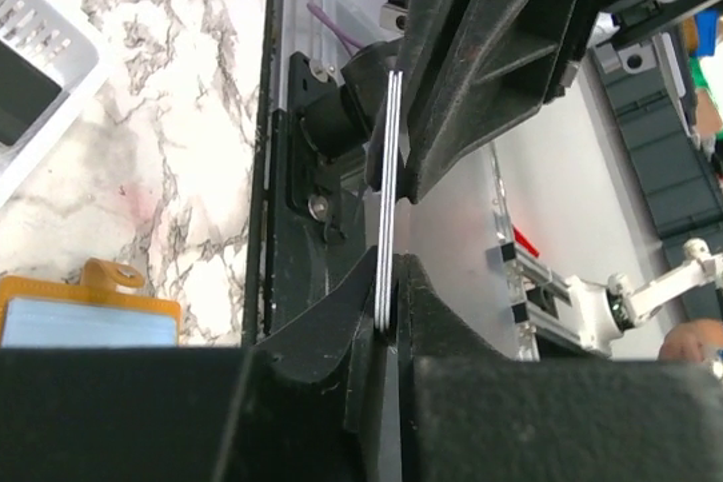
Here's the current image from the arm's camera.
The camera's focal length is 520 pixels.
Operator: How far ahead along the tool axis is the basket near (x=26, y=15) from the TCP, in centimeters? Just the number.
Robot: 20.4
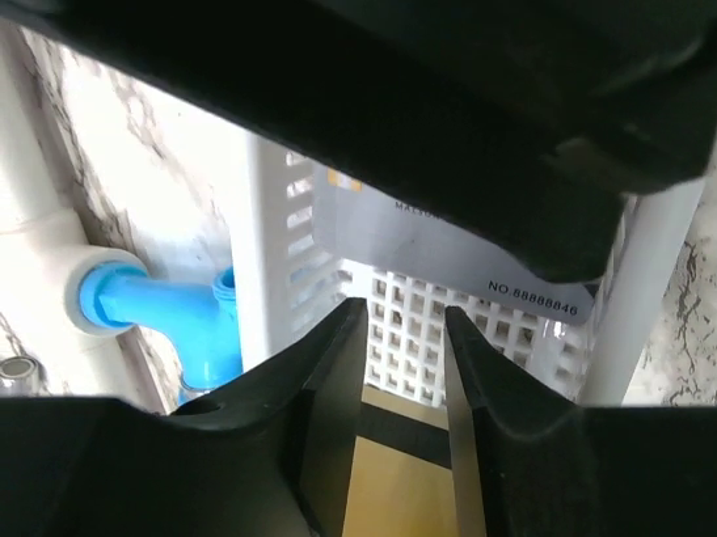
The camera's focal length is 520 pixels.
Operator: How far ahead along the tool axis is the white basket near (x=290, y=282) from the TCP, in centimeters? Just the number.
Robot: 1.3
